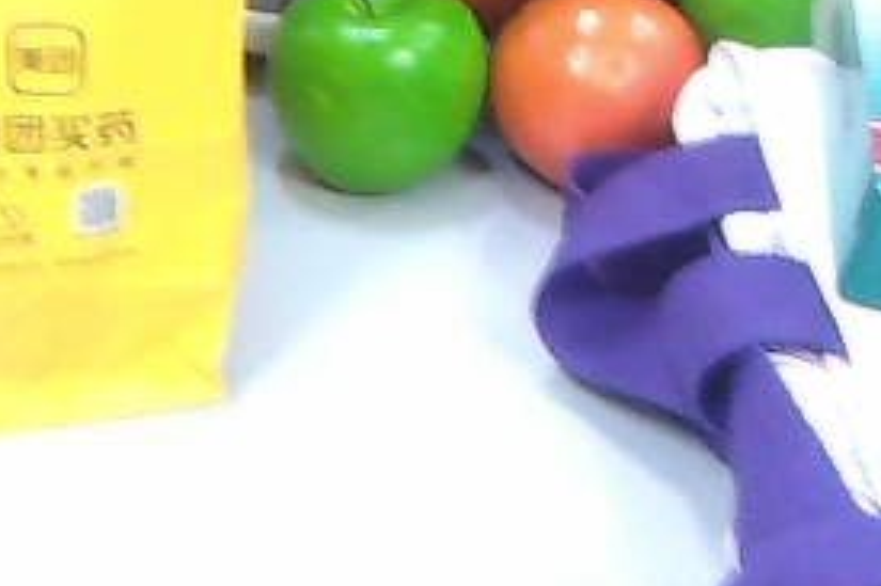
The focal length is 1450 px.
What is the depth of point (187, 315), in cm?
41.1
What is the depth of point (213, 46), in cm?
36.9
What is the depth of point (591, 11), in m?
0.512
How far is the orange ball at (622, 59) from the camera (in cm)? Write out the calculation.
True span: about 7.3 cm
Edges: (495, 107), (693, 33)
Apparent span = sqrt((693 - 495)^2 + (107 - 33)^2) = 211 px
Depth = focal length * true span / apparent span = 1450 * 7.3 / 211 = 50.2 cm
